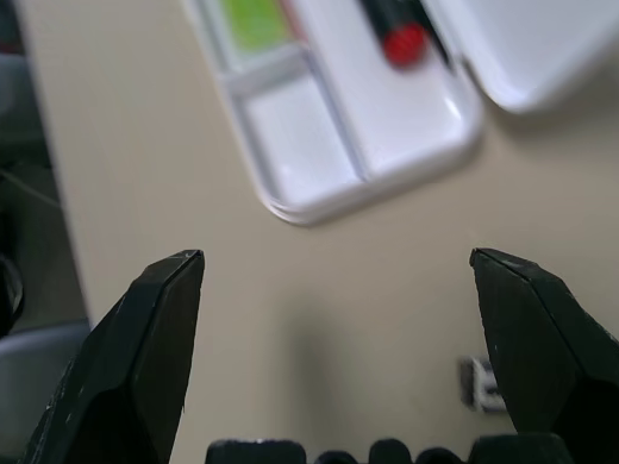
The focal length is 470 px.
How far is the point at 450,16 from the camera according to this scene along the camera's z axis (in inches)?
6.93

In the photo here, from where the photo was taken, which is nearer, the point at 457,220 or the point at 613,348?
the point at 613,348

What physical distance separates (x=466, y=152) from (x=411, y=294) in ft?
0.189

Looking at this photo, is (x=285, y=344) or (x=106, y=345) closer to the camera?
(x=106, y=345)

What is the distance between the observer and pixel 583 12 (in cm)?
13.2

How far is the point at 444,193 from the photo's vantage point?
0.177 m

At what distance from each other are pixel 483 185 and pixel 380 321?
0.064 meters

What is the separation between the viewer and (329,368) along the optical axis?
0.549 ft

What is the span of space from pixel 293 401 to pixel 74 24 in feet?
0.630

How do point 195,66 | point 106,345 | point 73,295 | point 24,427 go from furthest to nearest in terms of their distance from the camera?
point 73,295
point 24,427
point 195,66
point 106,345

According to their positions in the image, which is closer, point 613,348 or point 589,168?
point 613,348

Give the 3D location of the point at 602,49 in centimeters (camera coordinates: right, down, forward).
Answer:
(7.9, -4.9, 12.8)

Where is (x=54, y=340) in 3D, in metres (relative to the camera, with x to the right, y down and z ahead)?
(-0.185, 0.079, 0.332)

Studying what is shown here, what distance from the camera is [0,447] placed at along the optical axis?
28.6cm

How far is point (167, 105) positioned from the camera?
19.8cm

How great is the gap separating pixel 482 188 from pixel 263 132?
8.7 centimetres

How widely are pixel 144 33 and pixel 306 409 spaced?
0.173m

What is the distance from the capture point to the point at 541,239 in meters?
0.169

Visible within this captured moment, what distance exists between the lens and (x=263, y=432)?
165mm

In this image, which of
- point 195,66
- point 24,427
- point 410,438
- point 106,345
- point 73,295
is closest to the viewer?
point 106,345

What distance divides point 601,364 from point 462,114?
0.118 meters

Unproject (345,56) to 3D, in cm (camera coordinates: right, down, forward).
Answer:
(1.4, -7.0, 18.9)

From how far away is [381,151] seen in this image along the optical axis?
17.8 centimetres
